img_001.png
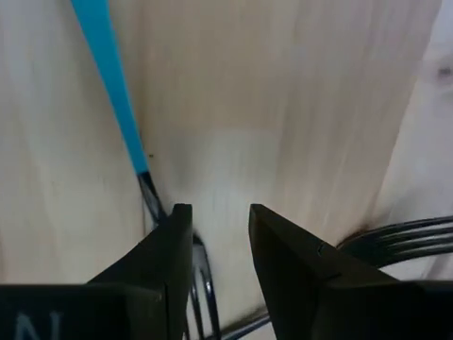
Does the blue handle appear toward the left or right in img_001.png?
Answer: left
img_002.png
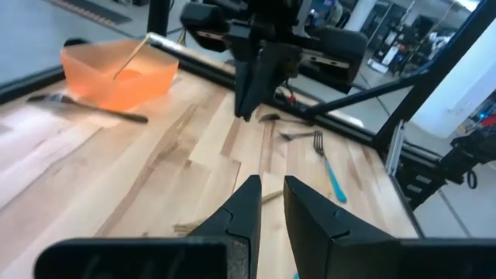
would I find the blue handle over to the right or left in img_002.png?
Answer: right
